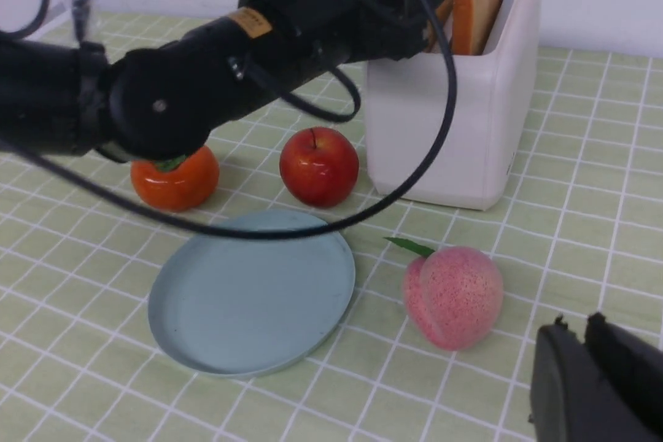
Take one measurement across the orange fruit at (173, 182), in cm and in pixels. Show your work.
Physical size ≈ 8.7 cm
Endpoints: (135, 191), (219, 173)
Size in the image = √((219 − 135)² + (191 − 173)²) = 86 px
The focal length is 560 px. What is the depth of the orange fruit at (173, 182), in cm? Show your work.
Depth = focal length × physical size / size in the image = 560 × 8.7 / 86 = 56.7 cm
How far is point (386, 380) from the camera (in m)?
0.438
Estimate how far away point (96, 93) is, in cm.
30.1
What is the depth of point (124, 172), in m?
0.678
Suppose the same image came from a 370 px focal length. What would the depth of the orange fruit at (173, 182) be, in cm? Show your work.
Depth = focal length × physical size / size in the image = 370 × 8.7 / 86 = 37.4 cm
